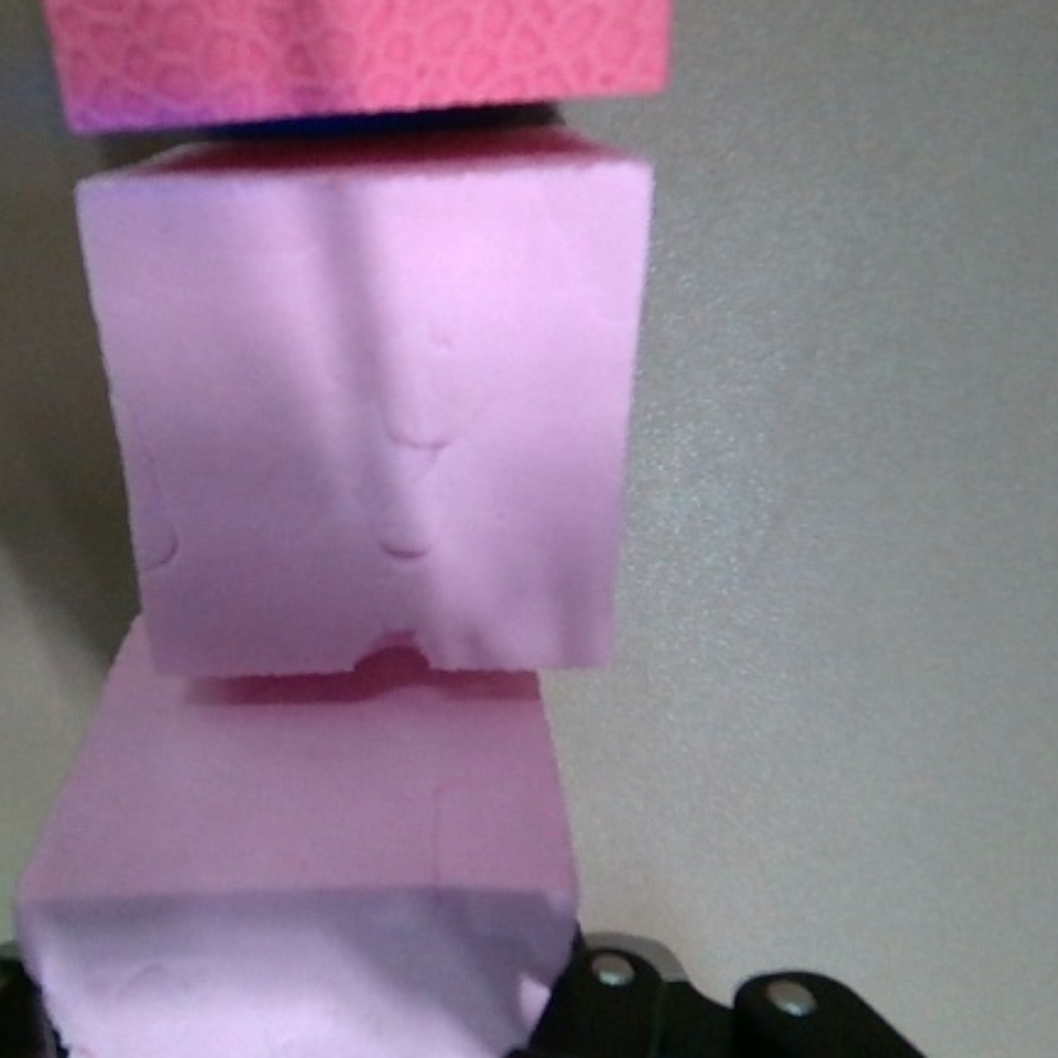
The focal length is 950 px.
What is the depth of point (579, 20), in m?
0.089
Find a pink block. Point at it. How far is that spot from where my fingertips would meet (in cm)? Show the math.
Where the fingertips would meet: pixel (328, 873), depth: about 16.4 cm
Pink block: pixel (180, 33), depth: about 8.9 cm
Ahead = object depth - fingertip depth = 8.9 - 16.4 = -7.5 cm
Right of the fingertips: about -0.9 cm
Down from the fingertips: about -10.7 cm
Distance = sqrt(ahead^2 + right^2 + down^2) = sqrt((-7.5)^2 + (-0.9)^2 + (-10.7)^2) = 13.1 cm
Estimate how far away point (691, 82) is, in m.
0.146
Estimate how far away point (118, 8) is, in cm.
8.8
